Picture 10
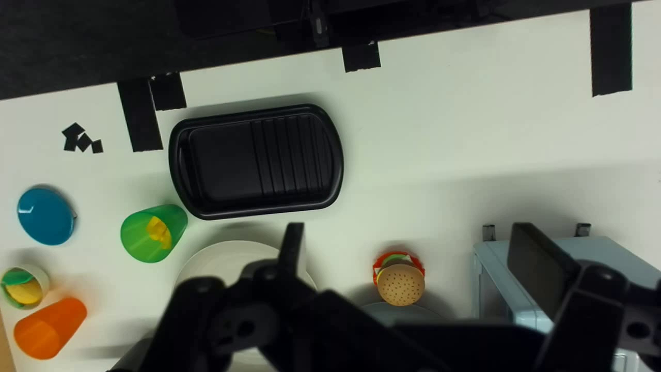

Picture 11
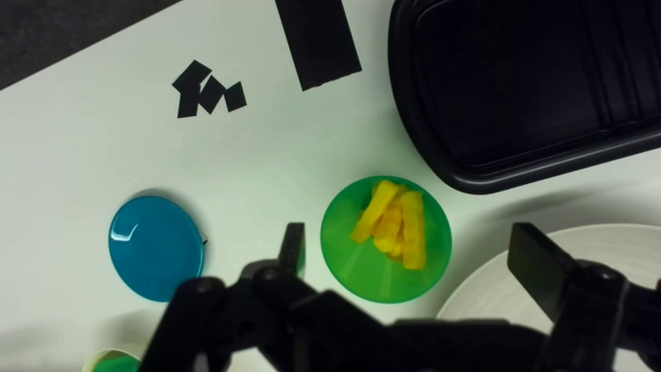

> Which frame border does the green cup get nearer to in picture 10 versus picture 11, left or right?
left
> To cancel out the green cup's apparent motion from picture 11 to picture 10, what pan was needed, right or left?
left
